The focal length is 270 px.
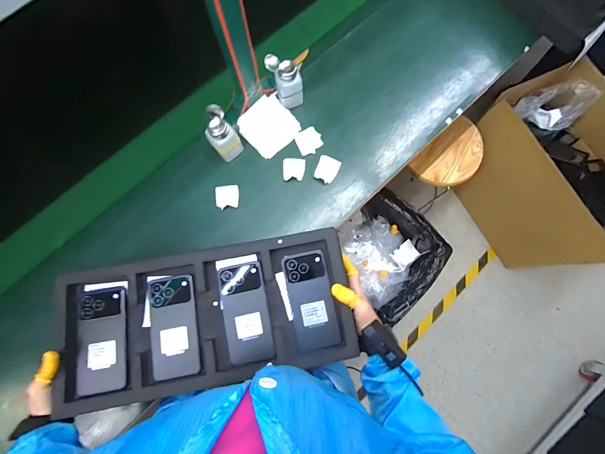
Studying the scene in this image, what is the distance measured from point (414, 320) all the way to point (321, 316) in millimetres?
950

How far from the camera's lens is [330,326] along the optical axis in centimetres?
44.9

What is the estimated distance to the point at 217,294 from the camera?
462 millimetres

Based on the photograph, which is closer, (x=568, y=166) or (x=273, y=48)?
(x=273, y=48)

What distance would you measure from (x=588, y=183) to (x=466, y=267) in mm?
579

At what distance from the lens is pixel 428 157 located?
942 millimetres

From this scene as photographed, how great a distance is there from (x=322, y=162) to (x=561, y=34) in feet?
2.219

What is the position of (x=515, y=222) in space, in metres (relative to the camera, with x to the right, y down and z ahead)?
(0.872, -0.018, 1.091)

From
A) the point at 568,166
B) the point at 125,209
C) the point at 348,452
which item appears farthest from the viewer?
the point at 568,166

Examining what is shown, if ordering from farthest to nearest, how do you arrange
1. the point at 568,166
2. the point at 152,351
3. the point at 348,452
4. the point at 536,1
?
1. the point at 568,166
2. the point at 536,1
3. the point at 152,351
4. the point at 348,452

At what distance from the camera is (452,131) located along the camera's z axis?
948 mm

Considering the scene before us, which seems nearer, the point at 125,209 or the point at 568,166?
the point at 125,209

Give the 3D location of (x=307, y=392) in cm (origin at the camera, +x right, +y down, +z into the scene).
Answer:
(0.5, 18.1, 29.0)

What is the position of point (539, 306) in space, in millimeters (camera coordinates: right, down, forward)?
(1054, 354, 1185)

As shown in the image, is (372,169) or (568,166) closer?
(372,169)

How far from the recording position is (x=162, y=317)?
44.7 cm

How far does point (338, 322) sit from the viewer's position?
450 millimetres

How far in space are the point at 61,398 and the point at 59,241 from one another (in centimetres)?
33.7

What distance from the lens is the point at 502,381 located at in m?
1.115

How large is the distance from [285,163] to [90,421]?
2.031 feet

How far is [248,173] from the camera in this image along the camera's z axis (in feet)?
2.009

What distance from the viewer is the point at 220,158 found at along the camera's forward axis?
61.1cm

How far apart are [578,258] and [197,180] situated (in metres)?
1.254
